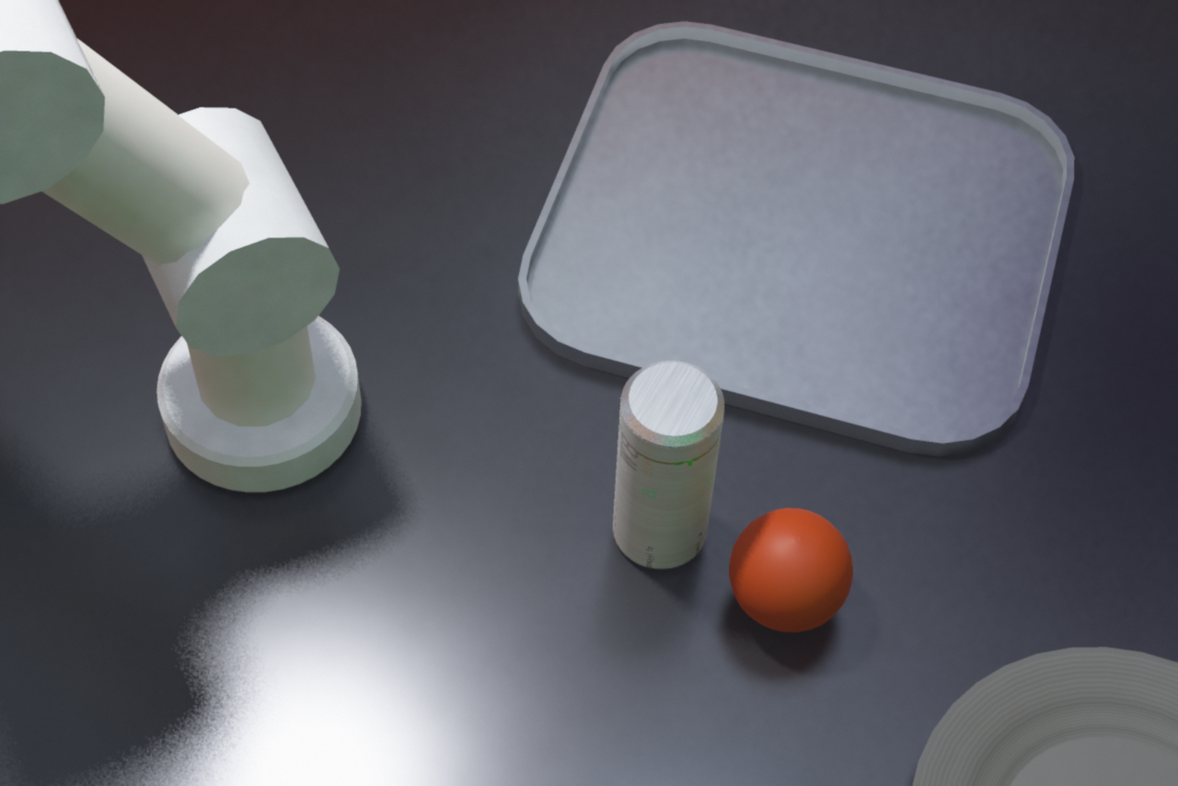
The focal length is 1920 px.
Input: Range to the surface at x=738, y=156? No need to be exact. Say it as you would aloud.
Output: One thousand two hundred forty-three millimetres.
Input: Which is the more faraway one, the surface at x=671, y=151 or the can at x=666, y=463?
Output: The surface at x=671, y=151.
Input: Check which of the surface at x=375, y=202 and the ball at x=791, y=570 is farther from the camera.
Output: The surface at x=375, y=202.
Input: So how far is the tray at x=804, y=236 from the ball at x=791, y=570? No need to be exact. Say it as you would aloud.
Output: Two hundred eighty-one millimetres.
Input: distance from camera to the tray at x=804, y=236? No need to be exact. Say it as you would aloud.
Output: One thousand two hundred seven millimetres.
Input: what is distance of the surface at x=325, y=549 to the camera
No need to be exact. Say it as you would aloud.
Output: One thousand seventy-six millimetres.
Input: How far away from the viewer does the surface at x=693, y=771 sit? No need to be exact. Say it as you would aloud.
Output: One thousand six millimetres.
